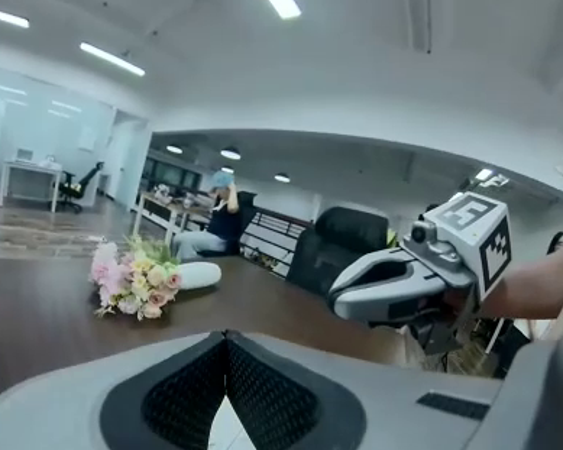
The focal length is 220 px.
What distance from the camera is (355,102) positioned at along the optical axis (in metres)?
2.59

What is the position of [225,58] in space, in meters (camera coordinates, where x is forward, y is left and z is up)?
(3.552, 0.910, 3.251)

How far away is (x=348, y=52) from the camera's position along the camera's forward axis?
2591 millimetres

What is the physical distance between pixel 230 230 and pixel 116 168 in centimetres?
463.2

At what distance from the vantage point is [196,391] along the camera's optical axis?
0.07 metres

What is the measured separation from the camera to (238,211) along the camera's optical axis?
2.34 metres

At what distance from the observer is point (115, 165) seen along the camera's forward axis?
449.9cm

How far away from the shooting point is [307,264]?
1092mm

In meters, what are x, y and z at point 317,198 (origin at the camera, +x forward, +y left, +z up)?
(4.566, -0.740, 0.526)

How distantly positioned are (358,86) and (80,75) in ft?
16.57

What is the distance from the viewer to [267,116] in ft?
10.30

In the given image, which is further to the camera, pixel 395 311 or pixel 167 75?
pixel 167 75

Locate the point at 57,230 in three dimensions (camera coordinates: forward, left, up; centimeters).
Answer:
(193.6, 293.9, -8.5)

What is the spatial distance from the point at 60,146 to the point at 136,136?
6.444 feet

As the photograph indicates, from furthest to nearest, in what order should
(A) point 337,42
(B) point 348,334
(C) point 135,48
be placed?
(C) point 135,48 > (A) point 337,42 > (B) point 348,334

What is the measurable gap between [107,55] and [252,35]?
2.42 meters

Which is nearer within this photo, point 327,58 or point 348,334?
point 348,334

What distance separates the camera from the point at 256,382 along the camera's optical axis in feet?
0.25

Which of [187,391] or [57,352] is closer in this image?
[187,391]

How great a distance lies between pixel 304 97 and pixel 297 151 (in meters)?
1.84

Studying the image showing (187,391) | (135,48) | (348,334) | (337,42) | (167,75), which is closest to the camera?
(187,391)

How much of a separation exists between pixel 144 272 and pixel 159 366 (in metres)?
0.39

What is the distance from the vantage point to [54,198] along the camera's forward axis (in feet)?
7.94
